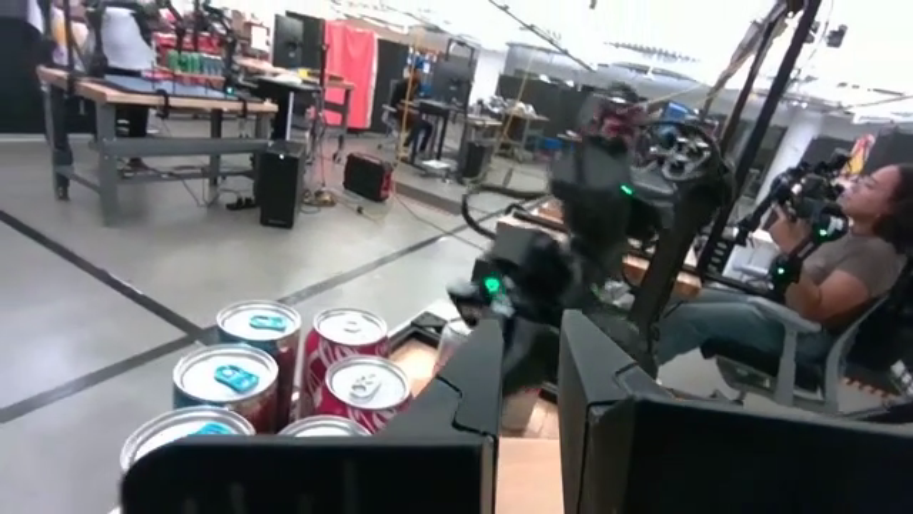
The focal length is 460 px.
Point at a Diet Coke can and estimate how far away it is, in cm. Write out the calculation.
Pixel: (321, 426)
Endpoints: (288, 426), (361, 426)
Size in the image = 361 - 288 = 73 px
Actual size ≈ 3.9 cm
Distance = focal length * actual size / size in the image = 460 * 3.9 / 73 = 24.6 cm
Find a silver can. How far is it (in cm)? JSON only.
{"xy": [226, 373], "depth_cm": 25.3}
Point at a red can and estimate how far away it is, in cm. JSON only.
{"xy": [347, 334], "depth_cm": 33.9}
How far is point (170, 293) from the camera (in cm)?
235.7
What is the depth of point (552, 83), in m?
4.943
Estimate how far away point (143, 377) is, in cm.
177.4
